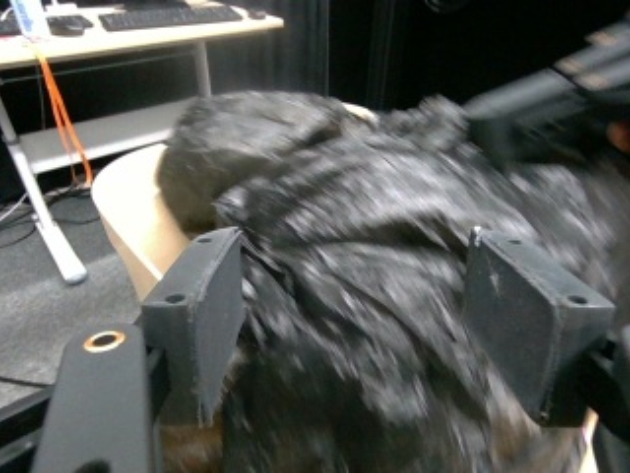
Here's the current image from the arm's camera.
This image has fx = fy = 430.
distance camera the surface at (170,113)
Use metres. Round it.
1.8 m

Does the gap between the lens and the surface at (152,140) exceed 1 m? Yes or no?
yes

What's the distance to the surface at (282,38) from the camera position, in metres? Round it.
2.2 m

ok so the surface at (109,156) and the surface at (154,322), which one is further away from the camera in this shot
the surface at (109,156)

Camera distance of the surface at (93,261), in metres? Round it.
1.5 m

Guess how far the surface at (430,79) is from the lens. Use metres. Round it.
1.4 m

